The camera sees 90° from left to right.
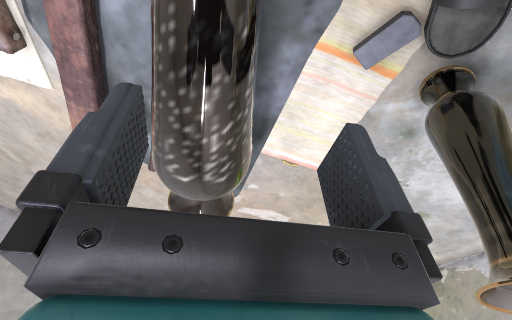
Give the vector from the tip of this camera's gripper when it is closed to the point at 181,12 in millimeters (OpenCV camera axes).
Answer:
(-29, -56, -12)

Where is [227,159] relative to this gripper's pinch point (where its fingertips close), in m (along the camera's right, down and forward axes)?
(-0.015, 0.013, 0.063)

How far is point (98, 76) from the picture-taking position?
0.243m

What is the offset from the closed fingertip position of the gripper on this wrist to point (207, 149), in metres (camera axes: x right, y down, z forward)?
(-0.028, 0.006, 0.048)

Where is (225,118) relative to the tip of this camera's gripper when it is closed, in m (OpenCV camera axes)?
(-0.014, -0.014, 0.034)

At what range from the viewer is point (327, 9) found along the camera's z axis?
0.169 meters

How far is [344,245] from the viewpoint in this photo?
0.070 meters

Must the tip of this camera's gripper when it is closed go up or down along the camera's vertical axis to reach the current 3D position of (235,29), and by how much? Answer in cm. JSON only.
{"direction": "up", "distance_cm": 5.2}

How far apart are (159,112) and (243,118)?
0.056m

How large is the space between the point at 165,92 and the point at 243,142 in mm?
67

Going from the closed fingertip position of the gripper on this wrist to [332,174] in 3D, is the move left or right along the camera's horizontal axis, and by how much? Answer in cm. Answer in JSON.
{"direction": "right", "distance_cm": 4.5}

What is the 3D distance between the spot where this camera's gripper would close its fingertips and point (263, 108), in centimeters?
11.7

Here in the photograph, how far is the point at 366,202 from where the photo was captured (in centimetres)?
10.2

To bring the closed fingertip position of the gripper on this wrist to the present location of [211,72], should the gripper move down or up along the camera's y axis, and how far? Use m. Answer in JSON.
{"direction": "up", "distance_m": 0.035}

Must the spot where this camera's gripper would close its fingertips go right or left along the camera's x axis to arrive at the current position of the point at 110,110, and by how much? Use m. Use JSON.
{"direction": "left", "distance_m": 0.047}

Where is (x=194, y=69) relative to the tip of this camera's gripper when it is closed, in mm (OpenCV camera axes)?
(-27, -36, 7)

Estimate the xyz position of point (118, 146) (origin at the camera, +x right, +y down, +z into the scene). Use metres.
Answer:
(-0.049, -0.005, 0.090)

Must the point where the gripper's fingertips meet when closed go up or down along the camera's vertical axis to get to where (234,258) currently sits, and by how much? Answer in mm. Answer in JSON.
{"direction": "down", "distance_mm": 36}

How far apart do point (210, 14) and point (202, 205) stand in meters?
0.194

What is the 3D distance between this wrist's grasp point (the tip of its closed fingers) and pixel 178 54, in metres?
0.055
